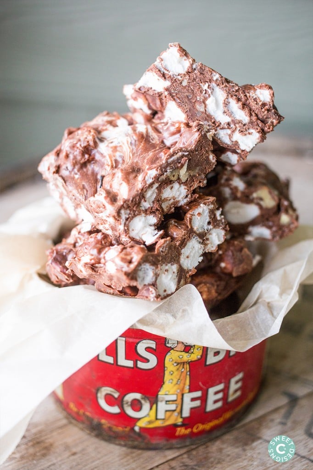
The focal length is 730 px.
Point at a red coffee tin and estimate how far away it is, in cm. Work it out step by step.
Position in the image: (161, 390)
Edge pixels: (58, 398), (260, 382)
Size in the image = sqrt((260 - 58)^2 + (398 - 382)^2) = 203 px
True size ≈ 12.7 cm
Depth = focal length * true size / size in the image = 730 * 12.7 / 203 = 45.7 cm
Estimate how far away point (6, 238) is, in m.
0.499
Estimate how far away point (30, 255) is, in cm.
49.4
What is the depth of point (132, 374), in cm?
44.6
